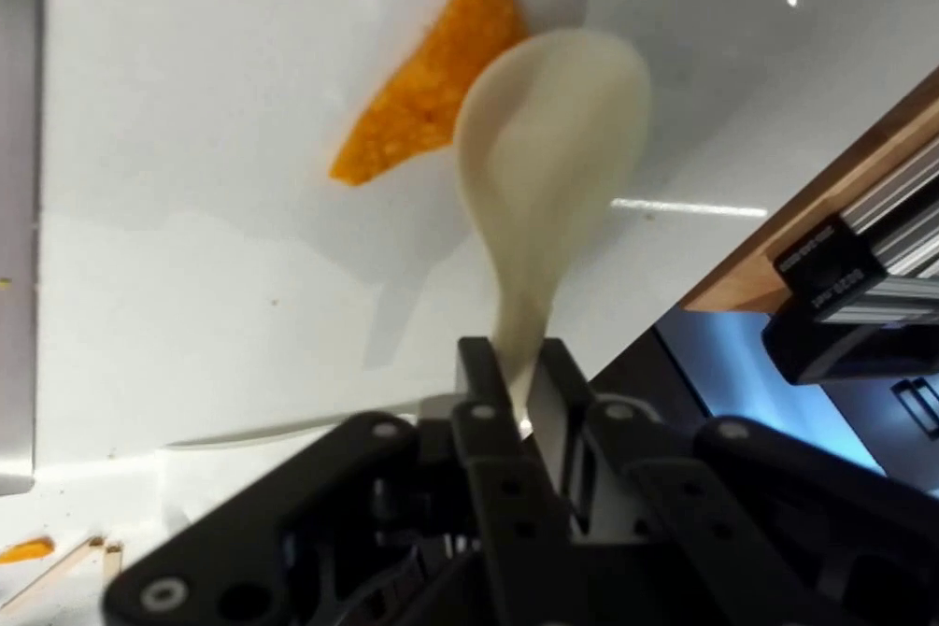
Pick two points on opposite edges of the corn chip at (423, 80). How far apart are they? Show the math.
Real size ≈ 1.4 cm
Opposite edges: (401, 64), (460, 107)
Size in the image = √((460 - 401)² + (107 - 64)²) = 73 px
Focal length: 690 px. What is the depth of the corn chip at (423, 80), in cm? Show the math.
Depth = focal length · real size / size in the image = 690 · 1.4 / 73 = 13.2 cm
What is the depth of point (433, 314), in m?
0.197
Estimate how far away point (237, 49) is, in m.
0.110
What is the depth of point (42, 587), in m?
0.284
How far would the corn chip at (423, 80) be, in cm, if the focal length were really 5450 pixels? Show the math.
Depth = focal length · real size / size in the image = 5450 · 1.4 / 73 = 104.5 cm
